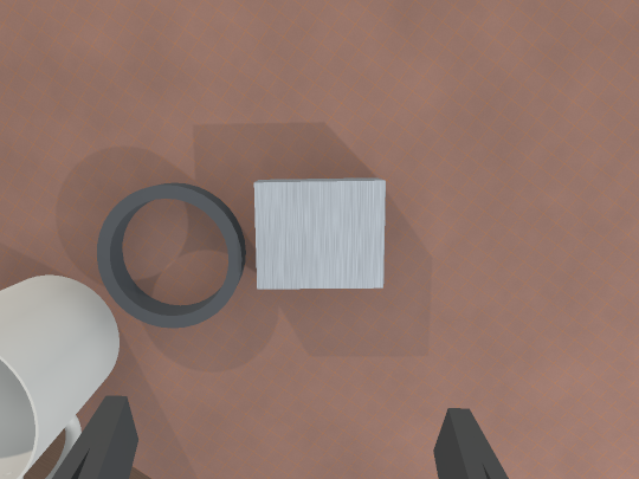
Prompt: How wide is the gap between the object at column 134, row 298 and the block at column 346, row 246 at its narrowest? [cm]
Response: roughly 1.0 cm

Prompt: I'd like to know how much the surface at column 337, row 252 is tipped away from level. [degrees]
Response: roughly 0 deg

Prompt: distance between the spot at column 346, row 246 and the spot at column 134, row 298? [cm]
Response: roughly 14.3 cm

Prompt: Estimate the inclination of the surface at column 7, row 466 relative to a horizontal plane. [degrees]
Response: roughly 90 deg

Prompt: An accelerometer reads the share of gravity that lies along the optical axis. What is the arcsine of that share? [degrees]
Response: roughly 81 deg

